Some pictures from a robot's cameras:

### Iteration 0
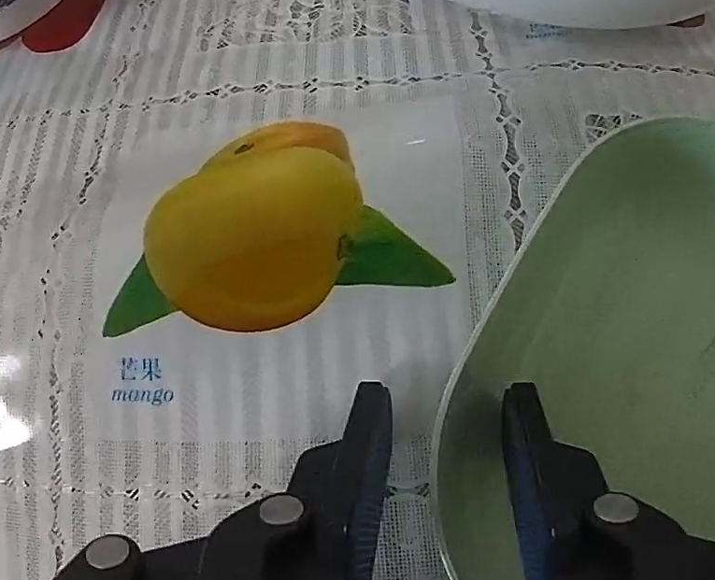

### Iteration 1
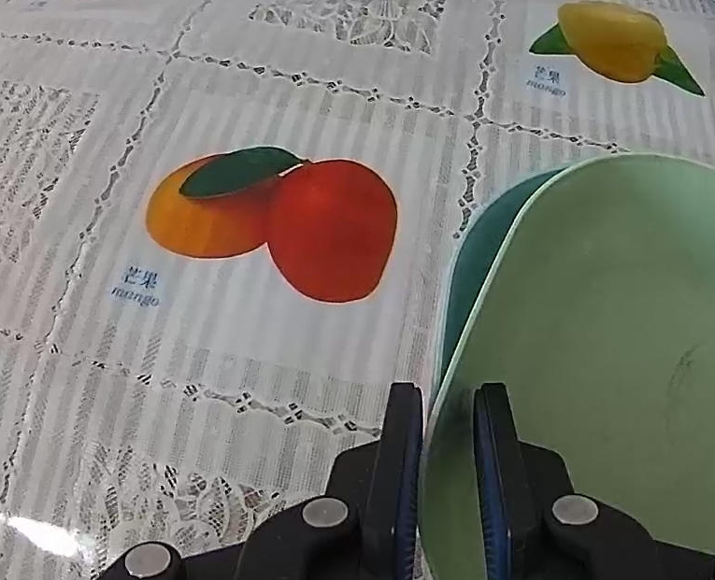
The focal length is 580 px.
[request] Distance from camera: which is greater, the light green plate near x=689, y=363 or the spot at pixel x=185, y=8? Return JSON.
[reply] {"value": "spot at pixel x=185, y=8"}
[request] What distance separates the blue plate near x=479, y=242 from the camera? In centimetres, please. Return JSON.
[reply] {"value_cm": 14.6}
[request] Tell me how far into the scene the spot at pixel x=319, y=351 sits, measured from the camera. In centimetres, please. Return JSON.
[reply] {"value_cm": 16.8}
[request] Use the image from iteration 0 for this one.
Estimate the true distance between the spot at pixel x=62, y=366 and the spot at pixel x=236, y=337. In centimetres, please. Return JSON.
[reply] {"value_cm": 5.1}
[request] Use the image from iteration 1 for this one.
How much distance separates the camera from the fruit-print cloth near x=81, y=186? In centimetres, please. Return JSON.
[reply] {"value_cm": 18.9}
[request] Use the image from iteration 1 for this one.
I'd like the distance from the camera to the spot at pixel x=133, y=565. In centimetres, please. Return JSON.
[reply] {"value_cm": 7.0}
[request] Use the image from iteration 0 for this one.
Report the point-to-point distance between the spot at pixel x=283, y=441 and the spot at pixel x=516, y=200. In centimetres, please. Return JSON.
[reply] {"value_cm": 8.6}
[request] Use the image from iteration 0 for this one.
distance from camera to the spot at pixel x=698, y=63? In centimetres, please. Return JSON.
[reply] {"value_cm": 17.1}
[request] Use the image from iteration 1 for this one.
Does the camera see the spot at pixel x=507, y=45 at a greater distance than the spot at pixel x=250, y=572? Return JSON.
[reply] {"value": true}
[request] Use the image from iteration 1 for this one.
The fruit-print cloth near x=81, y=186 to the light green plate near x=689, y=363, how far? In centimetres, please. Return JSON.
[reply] {"value_cm": 20.6}
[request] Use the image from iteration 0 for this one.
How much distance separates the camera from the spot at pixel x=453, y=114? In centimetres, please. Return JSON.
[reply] {"value_cm": 15.8}
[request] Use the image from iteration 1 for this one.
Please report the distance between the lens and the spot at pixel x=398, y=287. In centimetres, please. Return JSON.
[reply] {"value_cm": 17.8}
